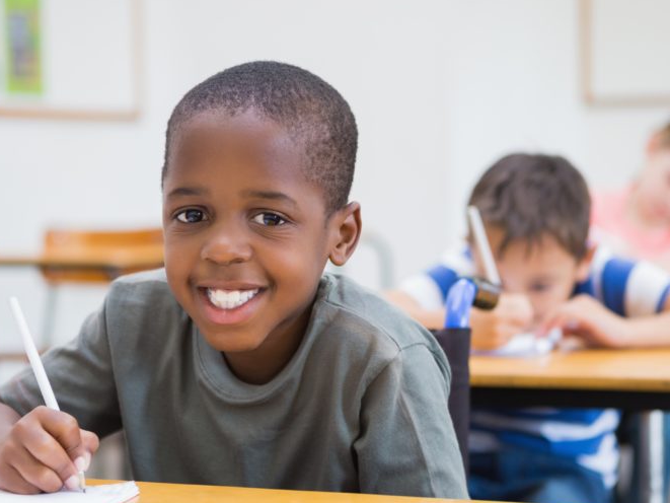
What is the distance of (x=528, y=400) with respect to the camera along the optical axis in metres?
1.56

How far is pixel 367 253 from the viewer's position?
4986 mm

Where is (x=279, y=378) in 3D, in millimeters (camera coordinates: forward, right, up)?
(1061, -47, -106)

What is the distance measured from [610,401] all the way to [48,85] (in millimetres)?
3439

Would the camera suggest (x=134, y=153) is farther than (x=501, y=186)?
Yes

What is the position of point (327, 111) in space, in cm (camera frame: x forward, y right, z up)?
(109, -1, 12)

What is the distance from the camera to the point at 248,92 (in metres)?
1.05

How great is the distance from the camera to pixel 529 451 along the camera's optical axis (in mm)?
1690

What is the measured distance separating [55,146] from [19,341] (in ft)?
2.34

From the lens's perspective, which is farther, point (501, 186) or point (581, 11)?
point (581, 11)

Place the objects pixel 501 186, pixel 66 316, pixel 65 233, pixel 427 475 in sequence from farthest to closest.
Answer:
pixel 66 316 > pixel 65 233 > pixel 501 186 > pixel 427 475

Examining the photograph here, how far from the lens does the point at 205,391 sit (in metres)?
1.09

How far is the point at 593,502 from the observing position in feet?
5.42

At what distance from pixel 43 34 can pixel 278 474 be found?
12.3 ft

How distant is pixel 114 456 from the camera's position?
14.5ft

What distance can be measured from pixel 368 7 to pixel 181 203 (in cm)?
400

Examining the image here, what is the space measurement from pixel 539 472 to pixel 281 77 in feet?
2.66

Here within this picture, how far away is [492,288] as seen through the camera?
1.37m

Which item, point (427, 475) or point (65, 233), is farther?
point (65, 233)

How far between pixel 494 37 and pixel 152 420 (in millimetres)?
4309

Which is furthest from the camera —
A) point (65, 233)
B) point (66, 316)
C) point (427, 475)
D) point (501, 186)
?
point (66, 316)

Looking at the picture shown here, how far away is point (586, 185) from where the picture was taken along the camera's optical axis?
1851 millimetres

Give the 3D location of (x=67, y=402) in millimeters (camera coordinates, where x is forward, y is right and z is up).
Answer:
(1178, -249, -140)
